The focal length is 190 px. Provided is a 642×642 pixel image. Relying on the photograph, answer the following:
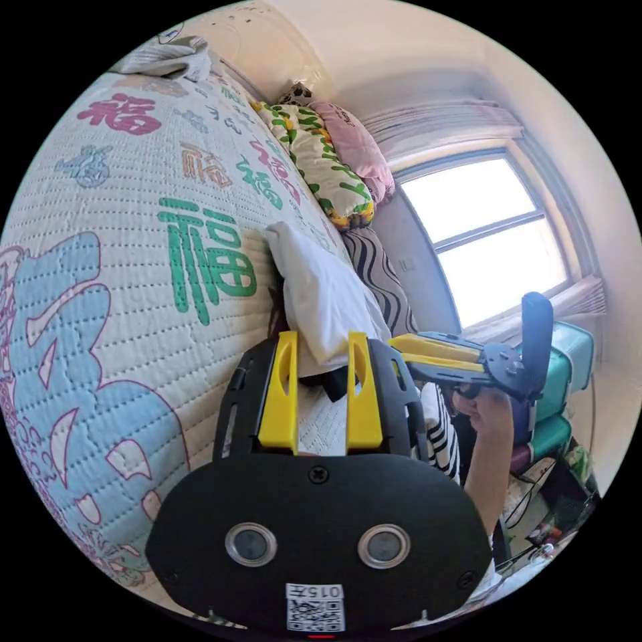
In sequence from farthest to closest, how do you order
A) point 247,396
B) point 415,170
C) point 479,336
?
point 415,170, point 479,336, point 247,396

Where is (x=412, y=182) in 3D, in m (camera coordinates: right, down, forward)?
(0.796, -1.298, 1.273)

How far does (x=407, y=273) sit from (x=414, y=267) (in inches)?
2.55

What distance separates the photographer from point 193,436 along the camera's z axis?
0.247 feet

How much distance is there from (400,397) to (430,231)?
1.694 m

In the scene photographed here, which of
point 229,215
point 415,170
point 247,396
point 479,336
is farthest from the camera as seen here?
point 415,170

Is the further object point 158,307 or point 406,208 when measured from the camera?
point 406,208

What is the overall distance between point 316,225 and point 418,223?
1.061 m

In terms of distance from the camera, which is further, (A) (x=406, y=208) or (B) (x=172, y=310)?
(A) (x=406, y=208)

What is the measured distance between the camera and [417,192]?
1.278m

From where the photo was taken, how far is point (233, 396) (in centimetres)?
7.6

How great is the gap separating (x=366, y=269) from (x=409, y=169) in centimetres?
124.9

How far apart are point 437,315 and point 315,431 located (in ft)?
4.274

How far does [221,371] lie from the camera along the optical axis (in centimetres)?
10.8

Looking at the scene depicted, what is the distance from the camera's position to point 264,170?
0.281 m

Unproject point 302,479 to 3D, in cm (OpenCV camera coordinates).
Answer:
(-0.6, 4.4, 4.4)

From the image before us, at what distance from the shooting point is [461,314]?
123.6 cm

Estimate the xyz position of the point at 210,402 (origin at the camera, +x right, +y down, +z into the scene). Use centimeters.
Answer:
(-6.7, 4.4, 9.4)

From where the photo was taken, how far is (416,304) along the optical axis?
1.220m

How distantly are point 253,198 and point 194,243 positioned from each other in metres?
0.146

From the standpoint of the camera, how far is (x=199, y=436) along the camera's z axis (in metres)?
0.078

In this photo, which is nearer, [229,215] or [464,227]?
[229,215]

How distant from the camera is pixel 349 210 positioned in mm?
763
